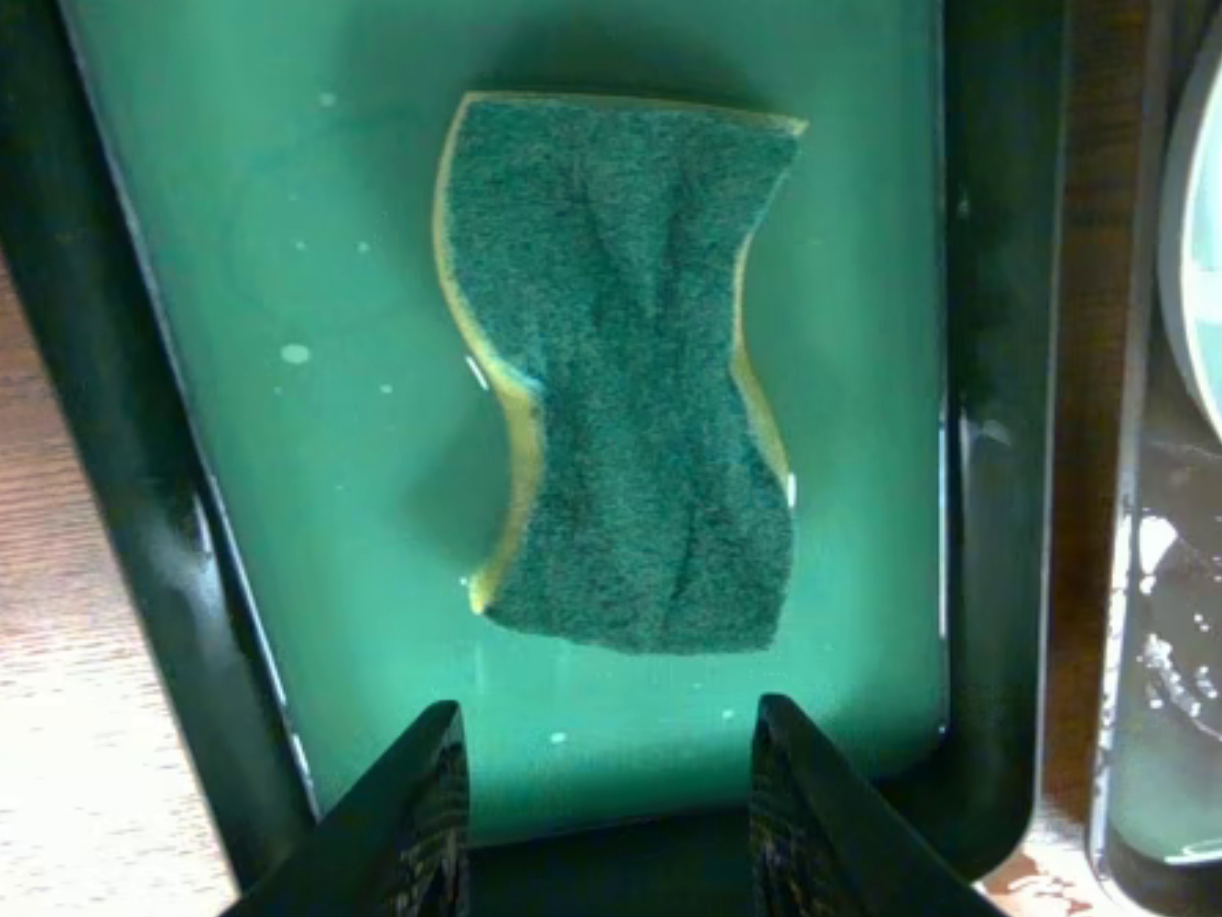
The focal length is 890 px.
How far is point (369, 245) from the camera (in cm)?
19.4
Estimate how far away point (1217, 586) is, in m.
0.242
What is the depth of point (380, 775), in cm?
7.7
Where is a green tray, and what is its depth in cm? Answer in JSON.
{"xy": [959, 778], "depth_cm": 23.6}
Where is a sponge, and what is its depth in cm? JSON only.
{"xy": [605, 193], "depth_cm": 16.8}
